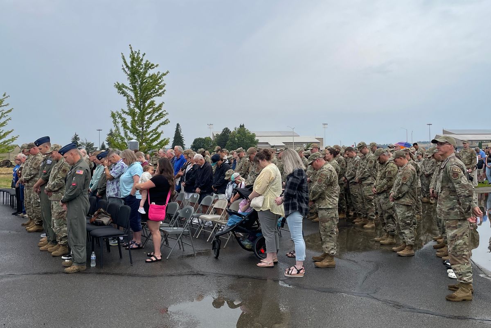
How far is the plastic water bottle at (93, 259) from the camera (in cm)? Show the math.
Endpoints: (93, 251), (93, 267)
True size ~ 25.6 cm
Size in the image = 267 - 251 = 16 px
Focal length ~ 400 px
Distance from the camera = focal length * true size / size in the image = 400 * 25.6 / 16 = 640.0 cm
